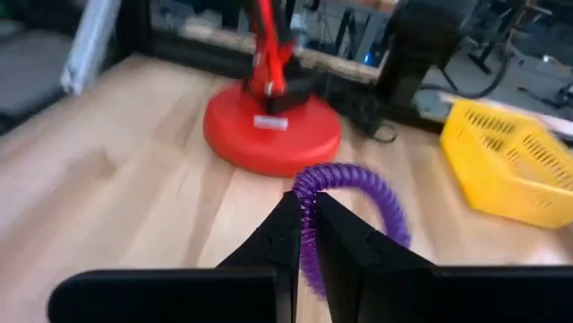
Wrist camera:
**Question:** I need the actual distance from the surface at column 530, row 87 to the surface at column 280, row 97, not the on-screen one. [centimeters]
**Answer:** ~412.5 cm

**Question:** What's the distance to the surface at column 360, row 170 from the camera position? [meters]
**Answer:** ~0.109 m

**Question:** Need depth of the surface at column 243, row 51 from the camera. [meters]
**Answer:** ~0.432 m

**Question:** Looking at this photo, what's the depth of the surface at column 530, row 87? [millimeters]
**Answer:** ~3245 mm

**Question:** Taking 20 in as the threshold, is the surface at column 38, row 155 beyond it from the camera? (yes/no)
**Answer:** no

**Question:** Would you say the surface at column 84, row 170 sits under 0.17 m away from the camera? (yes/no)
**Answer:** no

